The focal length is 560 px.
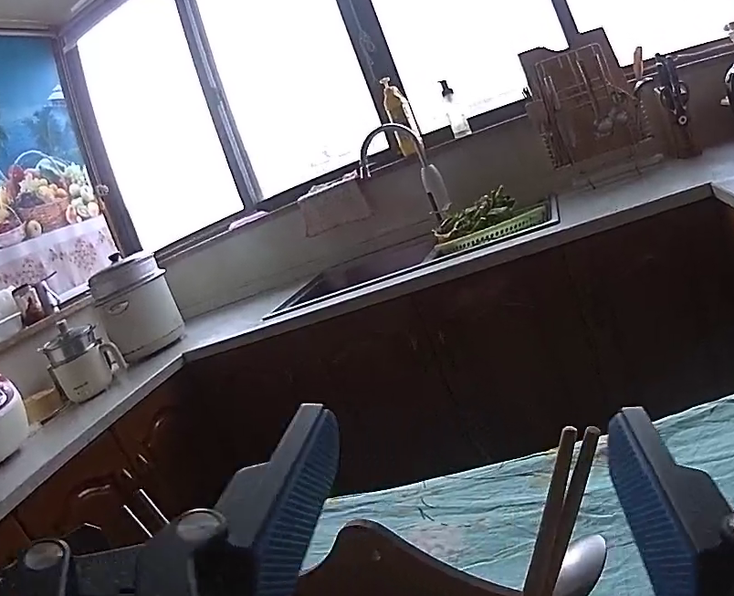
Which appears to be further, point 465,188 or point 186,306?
point 186,306

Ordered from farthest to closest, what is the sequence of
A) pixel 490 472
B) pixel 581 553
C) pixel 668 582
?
pixel 490 472, pixel 581 553, pixel 668 582

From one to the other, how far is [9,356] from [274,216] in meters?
0.97

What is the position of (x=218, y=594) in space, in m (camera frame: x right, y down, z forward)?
(-0.023, 0.043, 0.072)

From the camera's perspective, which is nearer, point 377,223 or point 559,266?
point 559,266

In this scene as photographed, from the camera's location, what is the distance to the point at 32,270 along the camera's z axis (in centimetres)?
171.5

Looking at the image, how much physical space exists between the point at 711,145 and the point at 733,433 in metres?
1.18

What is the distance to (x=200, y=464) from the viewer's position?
4.535 feet

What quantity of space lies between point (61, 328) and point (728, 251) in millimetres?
1602

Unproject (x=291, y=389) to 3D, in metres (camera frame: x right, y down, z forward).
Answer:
(-0.188, 0.223, 1.366)

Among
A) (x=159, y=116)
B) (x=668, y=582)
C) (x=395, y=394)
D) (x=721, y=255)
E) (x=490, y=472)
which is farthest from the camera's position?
(x=159, y=116)

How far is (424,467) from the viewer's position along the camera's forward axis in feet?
4.31

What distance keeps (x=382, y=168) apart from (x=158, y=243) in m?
1.02

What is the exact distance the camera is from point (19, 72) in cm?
178.7

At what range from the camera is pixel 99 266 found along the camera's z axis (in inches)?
79.27

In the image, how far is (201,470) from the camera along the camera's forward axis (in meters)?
1.38

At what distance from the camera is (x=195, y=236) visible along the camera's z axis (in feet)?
6.62

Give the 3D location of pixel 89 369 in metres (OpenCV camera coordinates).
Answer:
(-0.741, 0.191, 1.349)

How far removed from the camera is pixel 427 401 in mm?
1258

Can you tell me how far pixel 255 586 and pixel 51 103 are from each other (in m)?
2.41

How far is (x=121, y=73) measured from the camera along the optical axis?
1.97 metres

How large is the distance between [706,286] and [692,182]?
21.7 centimetres
